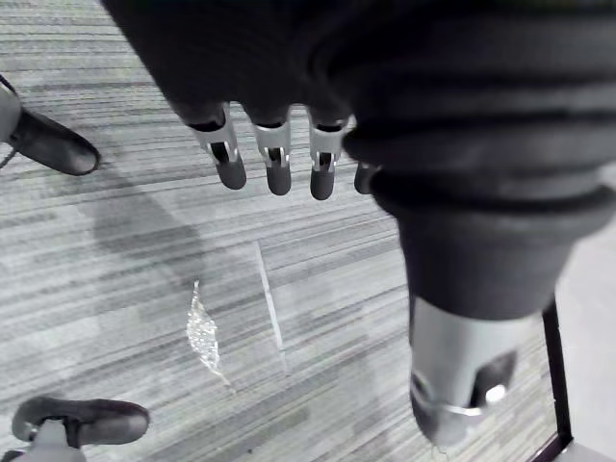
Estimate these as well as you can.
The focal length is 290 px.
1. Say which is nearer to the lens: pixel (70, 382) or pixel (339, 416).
pixel (70, 382)
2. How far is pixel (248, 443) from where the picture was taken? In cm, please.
58.7 centimeters
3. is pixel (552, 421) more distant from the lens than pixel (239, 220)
yes
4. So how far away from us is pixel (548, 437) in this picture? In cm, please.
103.8 centimeters
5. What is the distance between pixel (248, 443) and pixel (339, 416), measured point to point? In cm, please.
20.5 centimeters
